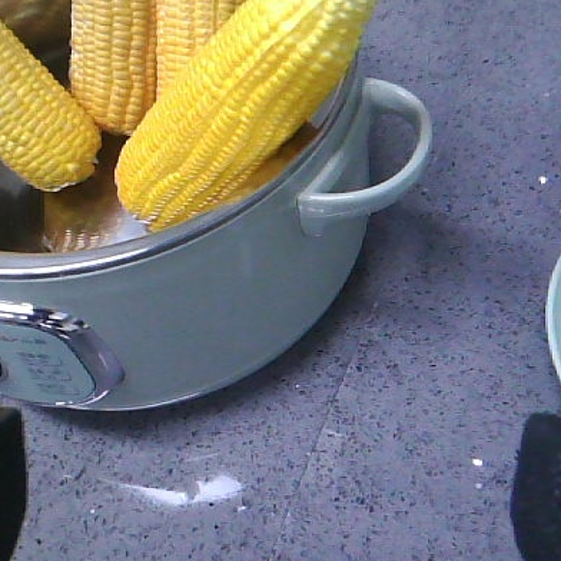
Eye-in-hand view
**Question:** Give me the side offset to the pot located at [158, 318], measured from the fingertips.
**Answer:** Maybe 43 millimeters left.

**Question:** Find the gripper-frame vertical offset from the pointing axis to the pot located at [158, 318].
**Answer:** You'd move 37 millimeters down.

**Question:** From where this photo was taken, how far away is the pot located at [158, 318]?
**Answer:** Somewhere near 268 millimeters.

